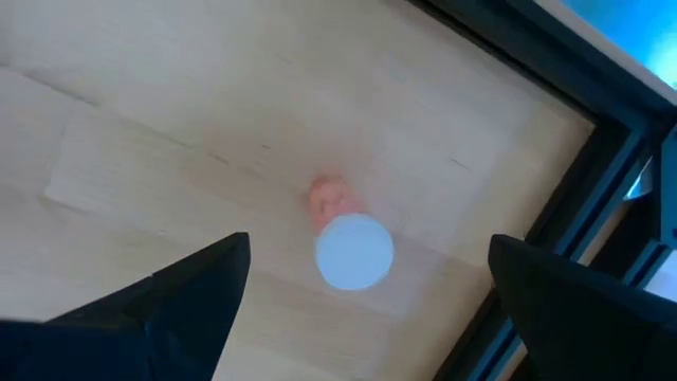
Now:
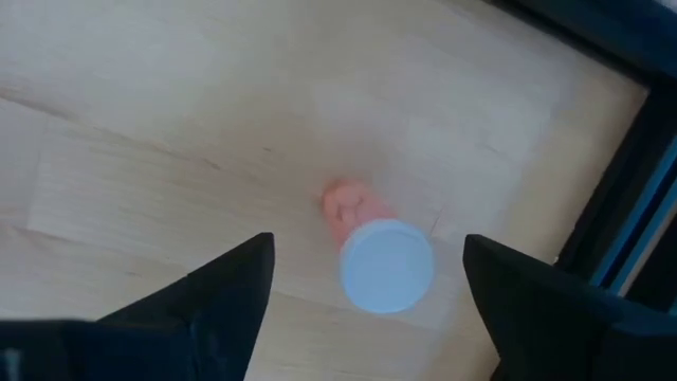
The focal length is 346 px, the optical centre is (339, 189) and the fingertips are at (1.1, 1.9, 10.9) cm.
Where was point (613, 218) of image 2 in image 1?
[556, 229]
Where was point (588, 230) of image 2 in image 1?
[538, 236]
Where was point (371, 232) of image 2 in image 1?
[344, 223]
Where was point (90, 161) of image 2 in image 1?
[107, 142]
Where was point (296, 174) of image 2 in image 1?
[287, 170]
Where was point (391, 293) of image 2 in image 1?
[355, 274]
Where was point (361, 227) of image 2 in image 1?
[336, 219]
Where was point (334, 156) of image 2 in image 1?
[321, 157]
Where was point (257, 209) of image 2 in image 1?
[250, 198]
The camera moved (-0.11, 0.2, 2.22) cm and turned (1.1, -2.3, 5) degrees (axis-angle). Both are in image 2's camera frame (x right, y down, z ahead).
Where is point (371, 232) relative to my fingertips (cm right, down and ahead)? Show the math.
Same point in image 1: (344, 223)
Lens distortion: small
With the camera's turn undone = (344, 223) rotated by (-1.1, 2.3, -5) degrees = (361, 229)
Disparity in x = 361 - 371 = -10 px
Pixels from centre = 361 - 339 = 22 px
Depth = (focal length * move right - pixels from centre * move ahead) / disparity = (346 * (-0.11) - 22 * 2.22) / (-10) = (-38.06 - 48.84) / (-10) = -86.9 / (-10) = 8.7 cm
Right of the camera = (x - centre x) * depth / focal length = (371 - 339) * 8.7 / 346 = 0.8 cm
Down from the camera = (y - centre y) * depth / focal length = (232 - 189) * 8.7 / 346 = 1.1 cm
From the fingertips = (right, down, depth) - fingertips = (0.8, 1.1, 8.7) - (1.1, 1.9, 10.9) = (-0.3, -0.8, -2.2) cm
Between the fingers? maybe
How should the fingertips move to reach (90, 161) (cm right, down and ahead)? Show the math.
Same point in image 1: (107, 142)
Lens distortion: small
With the camera's turn undone = (107, 142) rotated by (-1.1, 2.3, -5) degrees = (124, 169)
Disparity in x = 124 - 90 = 34 px
Pixels from centre = 124 - 339 = -215 px
Depth = (focal length * move right - pixels from centre * move ahead) / disparity = (346 * (-0.11) - (-215) * 2.22) / 34 = (-38.06 - (-477.3)) / 34 = 439.24 / 34 = 12.9 cm
Right of the camera = (x - centre x) * depth / focal length = (90 - 339) * 12.9 / 346 = -9.3 cm
Down from the camera = (y - centre y) * depth / focal length = (161 - 189) * 12.9 / 346 = -1.0 cm
From the fingertips = (right, down, depth) - fingertips = (-9.3, -1.0, 12.9) - (1.1, 1.9, 10.9) = (-10.4, -2.9, 2.0) cm
Between the fingers? no
